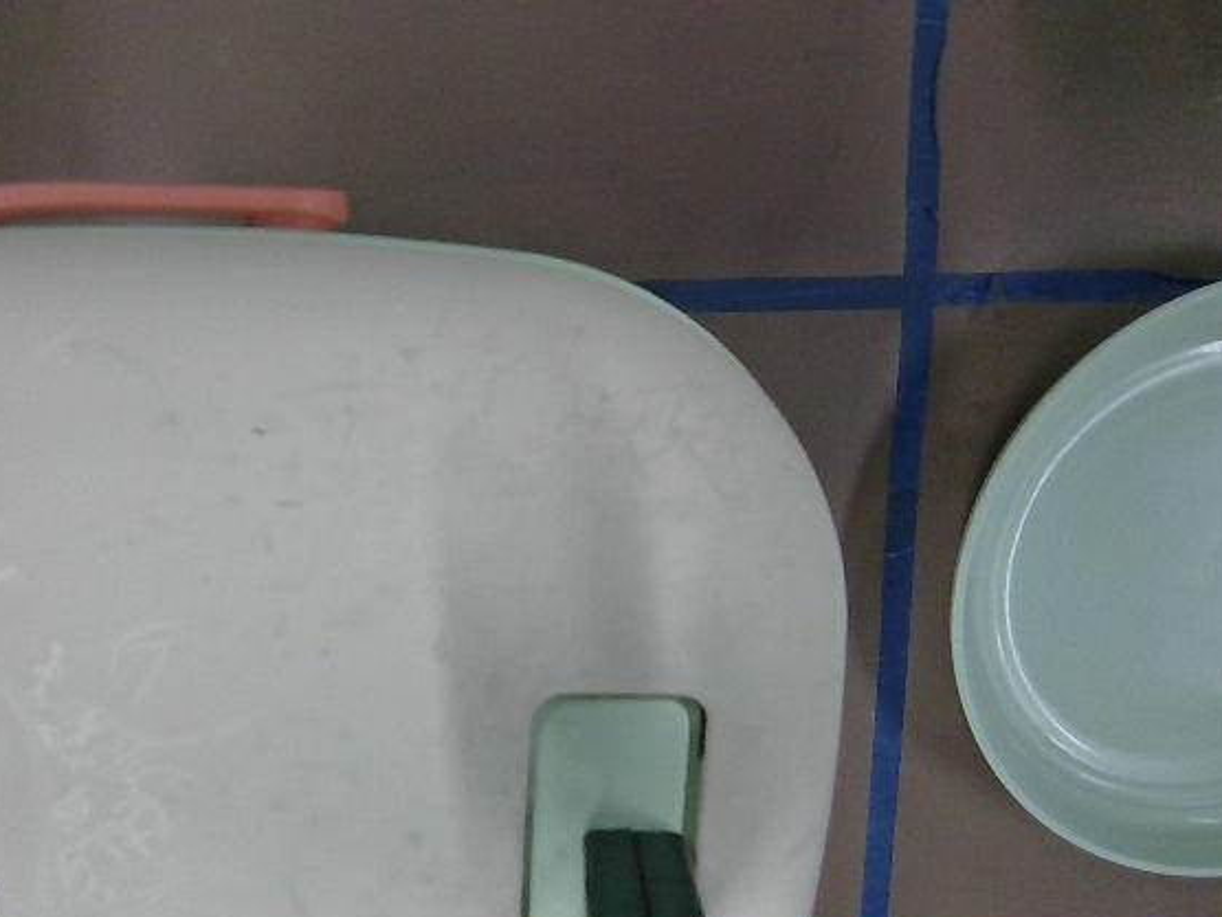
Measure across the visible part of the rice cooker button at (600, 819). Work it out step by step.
Physical size ≈ 2.6 cm
Edges: (525, 815), (694, 824)
Size in pixels = sqrt((694 - 525)^2 + (824 - 815)^2) = 169 px
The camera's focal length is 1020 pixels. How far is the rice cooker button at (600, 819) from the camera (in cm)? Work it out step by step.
Depth = focal length * physical size / size in pixels = 1020 * 2.6 / 169 = 15.7 cm
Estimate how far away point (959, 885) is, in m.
0.36
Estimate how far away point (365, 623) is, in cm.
14.0
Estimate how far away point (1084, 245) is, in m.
0.31
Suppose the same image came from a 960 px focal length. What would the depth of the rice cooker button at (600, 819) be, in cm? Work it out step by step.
Depth = focal length * physical size / size in pixels = 960 * 2.6 / 169 = 14.8 cm
